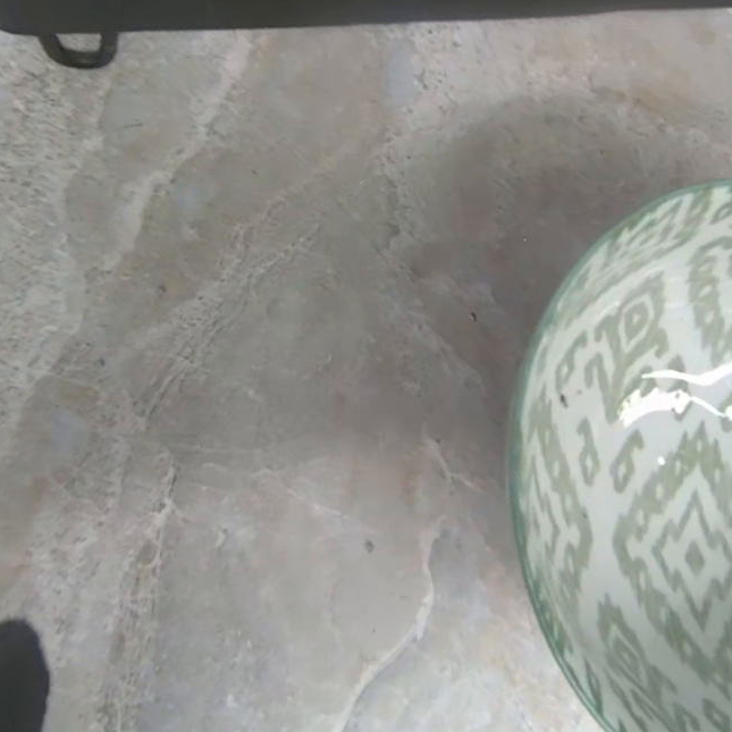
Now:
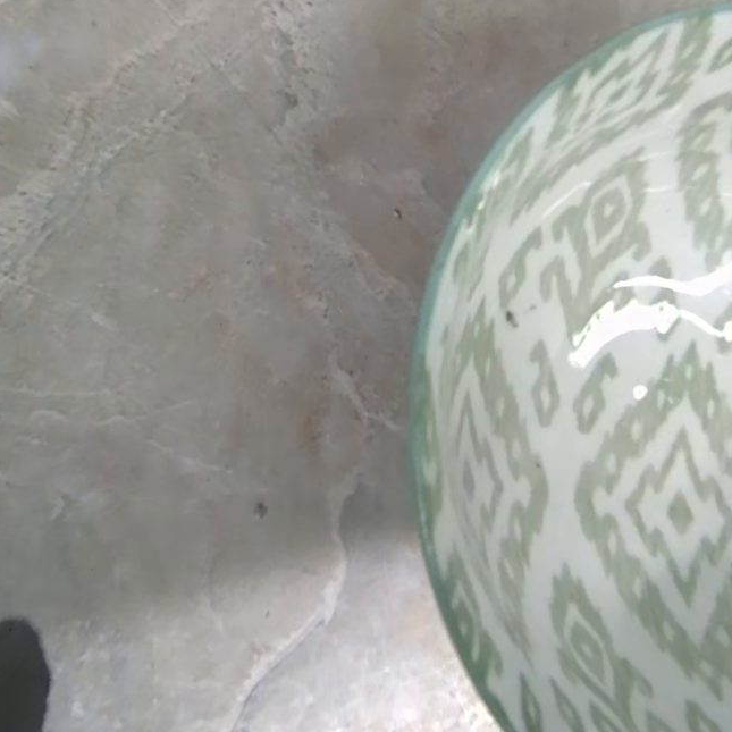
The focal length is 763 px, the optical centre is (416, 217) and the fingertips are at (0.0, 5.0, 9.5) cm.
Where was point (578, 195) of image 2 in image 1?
[614, 308]
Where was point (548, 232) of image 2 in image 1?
[591, 334]
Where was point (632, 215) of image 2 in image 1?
[654, 322]
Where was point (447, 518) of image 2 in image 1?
[531, 546]
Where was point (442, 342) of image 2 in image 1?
[526, 418]
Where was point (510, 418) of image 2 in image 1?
[563, 477]
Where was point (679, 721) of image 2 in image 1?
[697, 710]
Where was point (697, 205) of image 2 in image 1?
[703, 316]
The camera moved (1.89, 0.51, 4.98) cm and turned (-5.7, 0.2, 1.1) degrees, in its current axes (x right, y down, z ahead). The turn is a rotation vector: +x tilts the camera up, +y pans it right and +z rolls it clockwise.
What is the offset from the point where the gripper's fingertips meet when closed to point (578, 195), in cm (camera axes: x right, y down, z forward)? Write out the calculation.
Same point in image 1: (614, 308)
Lens distortion: small
Corrected for the turn = (614, 308) rotated by (5.7, -0.2, -1.1) degrees = (611, 228)
Disparity in x = 611 − 578 = 33 px
Pixels from centre = 611 − 416 = 195 px
Depth = (focal length × move right − pixels from centre × move ahead) / disparity = (763 × 1.89 − 195 × 4.98) / 33 = (1442.07 − 971.1) / 33 = 470.97 / 33 = 14.3 cm
Right of the camera = (x − centre x) × depth / focal length = (578 − 416) × 14.3 / 763 = 3.0 cm
Down from the camera = (y − centre y) × depth / focal length = (195 − 217) × 14.3 / 763 = -0.4 cm
Offset = (right, down, depth) − fingertips = (3.0, -0.4, 14.3) − (0.0, 5.0, 9.5) = (3.0, -5.4, 4.8) cm
Between the fingers? no
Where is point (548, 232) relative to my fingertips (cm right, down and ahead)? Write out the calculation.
Same point in image 1: (591, 334)
Lens distortion: small
Corrected for the turn = (591, 334) rotated by (5.7, -0.2, -1.1) degrees = (588, 254)
Disparity in x = 588 − 548 = 40 px
Pixels from centre = 588 − 416 = 172 px
Depth = (focal length × move right − pixels from centre × move ahead) / disparity = (763 × 1.89 − 172 × 4.98) / 40 = (1442.07 − 856.56) / 40 = 585.51 / 40 = 14.6 cm
Right of the camera = (x − centre x) × depth / focal length = (548 − 416) × 14.6 / 763 = 2.5 cm
Down from the camera = (y − centre y) × depth / focal length = (232 − 217) × 14.6 / 763 = 0.3 cm
Offset = (right, down, depth) − fingertips = (2.5, 0.3, 14.6) − (0.0, 5.0, 9.5) = (2.5, -4.7, 5.1) cm
Between the fingers? no
